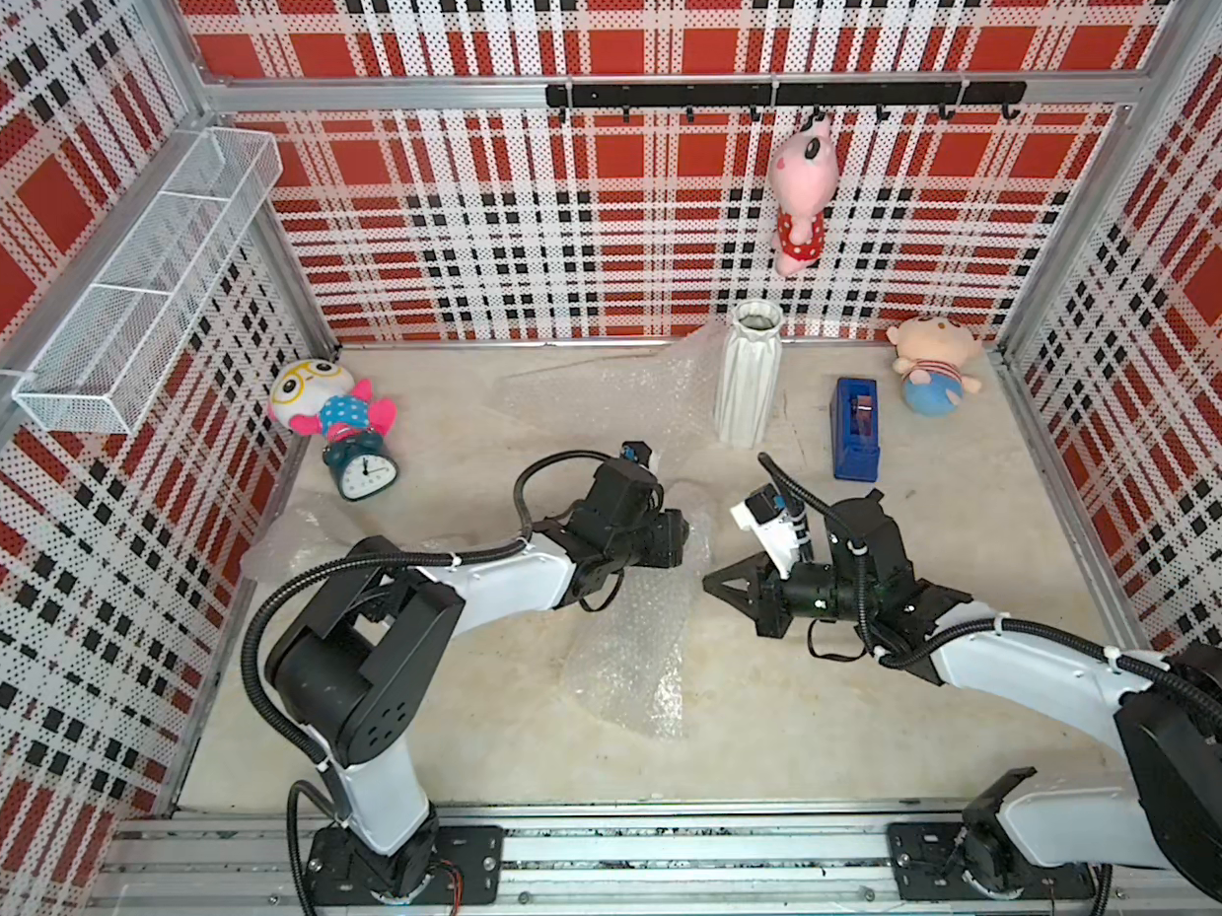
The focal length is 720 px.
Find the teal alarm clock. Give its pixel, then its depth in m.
(362, 465), 1.016 m
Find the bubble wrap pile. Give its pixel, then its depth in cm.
(664, 399), 110.1 cm
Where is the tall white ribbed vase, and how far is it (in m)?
(748, 377), 0.978 m
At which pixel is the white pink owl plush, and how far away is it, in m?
(314, 397), 1.079 m
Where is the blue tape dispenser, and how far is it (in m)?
(857, 454), 1.022 m
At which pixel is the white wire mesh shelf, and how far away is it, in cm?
(123, 332), 72.9 cm
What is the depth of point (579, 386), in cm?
114.9
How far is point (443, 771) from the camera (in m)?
0.814
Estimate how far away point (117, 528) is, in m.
0.783
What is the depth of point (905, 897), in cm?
72.7
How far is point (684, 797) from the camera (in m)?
0.802
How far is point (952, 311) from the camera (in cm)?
123.0
